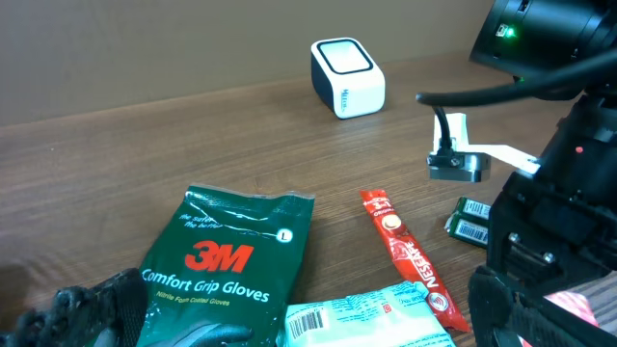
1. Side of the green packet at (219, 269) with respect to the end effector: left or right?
left
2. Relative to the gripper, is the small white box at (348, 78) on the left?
nope
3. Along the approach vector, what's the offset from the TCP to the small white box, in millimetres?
406 mm
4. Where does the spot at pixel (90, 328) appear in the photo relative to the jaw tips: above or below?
below
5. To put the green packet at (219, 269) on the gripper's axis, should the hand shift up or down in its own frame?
down
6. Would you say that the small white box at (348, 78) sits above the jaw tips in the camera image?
yep
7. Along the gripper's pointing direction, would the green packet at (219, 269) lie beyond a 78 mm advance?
yep
